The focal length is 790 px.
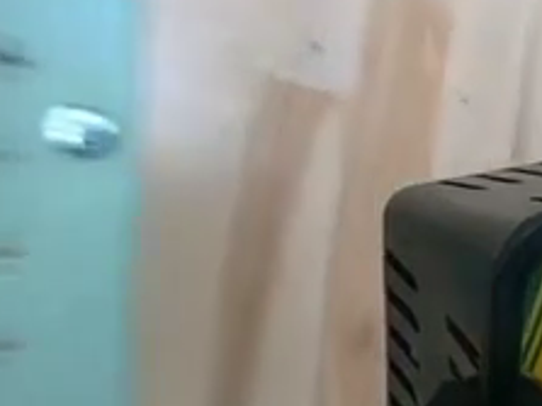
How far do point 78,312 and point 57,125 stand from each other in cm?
6.6

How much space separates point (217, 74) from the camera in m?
0.312

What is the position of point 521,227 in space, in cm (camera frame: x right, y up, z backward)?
(3.1, -0.3, -9.5)

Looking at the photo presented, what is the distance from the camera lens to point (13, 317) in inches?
11.35

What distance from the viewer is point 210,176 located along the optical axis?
313 millimetres

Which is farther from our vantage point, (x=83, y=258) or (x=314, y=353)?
(x=314, y=353)

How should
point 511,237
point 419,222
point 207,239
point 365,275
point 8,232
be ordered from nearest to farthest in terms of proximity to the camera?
point 511,237 → point 419,222 → point 8,232 → point 207,239 → point 365,275

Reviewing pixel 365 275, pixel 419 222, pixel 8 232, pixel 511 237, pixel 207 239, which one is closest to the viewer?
pixel 511 237

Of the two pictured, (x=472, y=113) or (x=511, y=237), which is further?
(x=472, y=113)

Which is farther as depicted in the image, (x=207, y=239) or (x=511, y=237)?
(x=207, y=239)

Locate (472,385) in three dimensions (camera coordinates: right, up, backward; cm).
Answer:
(2.6, -2.4, -9.9)

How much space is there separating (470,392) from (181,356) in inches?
8.96

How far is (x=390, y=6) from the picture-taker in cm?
33.8

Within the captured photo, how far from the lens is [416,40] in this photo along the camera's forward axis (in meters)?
0.343

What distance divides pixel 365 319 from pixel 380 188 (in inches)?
2.28

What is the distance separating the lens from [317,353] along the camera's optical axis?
0.335 m

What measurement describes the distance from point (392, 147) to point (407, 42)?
0.045 m

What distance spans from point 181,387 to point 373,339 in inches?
3.40

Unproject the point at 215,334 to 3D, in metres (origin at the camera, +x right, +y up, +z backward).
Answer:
(-0.021, -0.052, -0.317)

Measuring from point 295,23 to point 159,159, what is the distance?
77 mm

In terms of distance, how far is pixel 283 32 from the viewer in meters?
0.320

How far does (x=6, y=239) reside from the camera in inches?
11.26

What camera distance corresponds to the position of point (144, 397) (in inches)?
12.14
